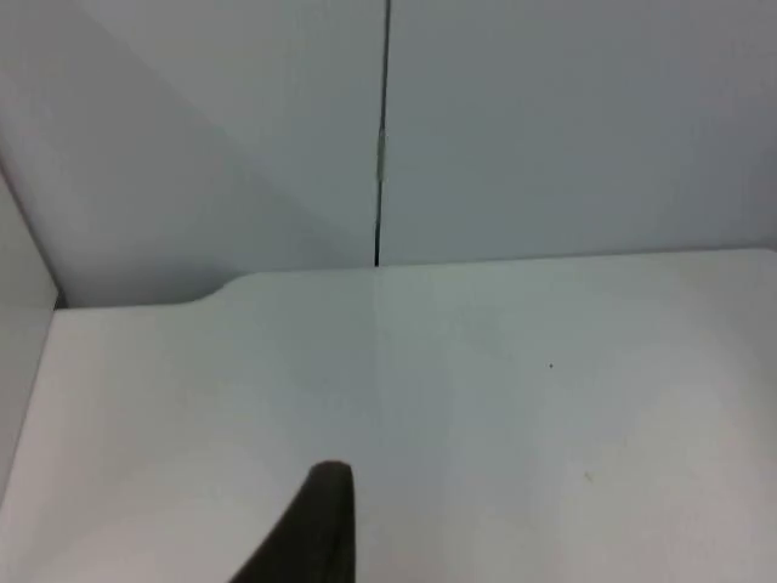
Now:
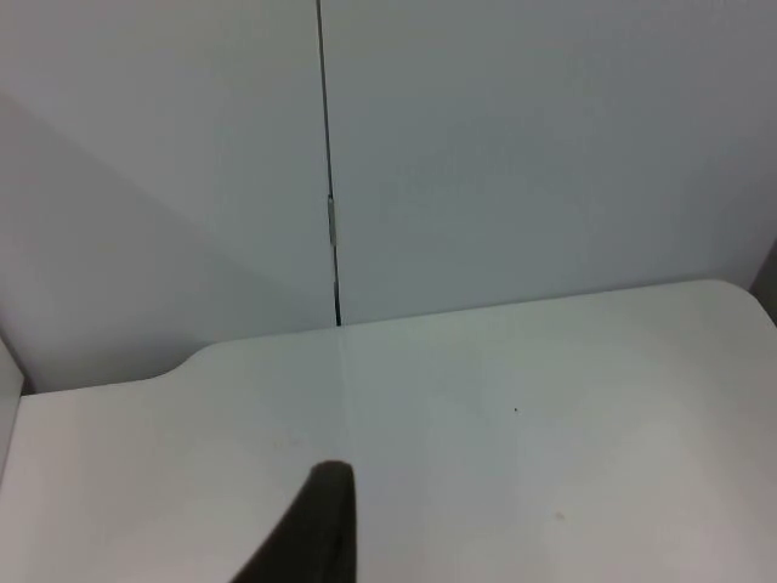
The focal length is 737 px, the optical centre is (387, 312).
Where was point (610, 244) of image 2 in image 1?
[664, 205]
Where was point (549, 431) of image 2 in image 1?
[582, 391]
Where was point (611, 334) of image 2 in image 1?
[655, 298]
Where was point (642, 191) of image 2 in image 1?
[707, 151]
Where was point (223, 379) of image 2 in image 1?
[256, 310]
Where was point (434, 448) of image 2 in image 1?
[463, 398]
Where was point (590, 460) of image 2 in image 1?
[622, 424]
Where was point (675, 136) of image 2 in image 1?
[750, 95]
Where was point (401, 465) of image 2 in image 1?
[429, 412]
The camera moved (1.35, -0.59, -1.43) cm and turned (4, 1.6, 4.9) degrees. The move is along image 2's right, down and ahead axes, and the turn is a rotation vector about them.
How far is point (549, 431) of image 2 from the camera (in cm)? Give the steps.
Same point in image 1: (582, 391)
Lens distortion: small
Without the rotation = (582, 391) rotated by (-4, -1.6, -4.9) degrees = (570, 427)
Disparity in x = 570 − 549 = 21 px
Pixels from centre = 570 − 387 = 183 px
Depth = (focal length × move right − pixels from centre × move ahead) / disparity = (737 × 1.35 − 183 × (-1.43)) / 21 = (994.95 − (-261.69)) / 21 = 1256.64 / 21 = 59.8 cm
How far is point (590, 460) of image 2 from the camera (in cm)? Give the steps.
Same point in image 1: (622, 424)
Lens distortion: small
Without the rotation = (622, 424) rotated by (-4, -1.6, -4.9) degrees = (613, 456)
Disparity in x = 613 − 590 = 23 px
Pixels from centre = 613 − 387 = 226 px
Depth = (focal length × move right − pixels from centre × move ahead) / disparity = (737 × 1.35 − 226 × (-1.43)) / 23 = (994.95 − (-323.18)) / 23 = 1318.13 / 23 = 57.3 cm
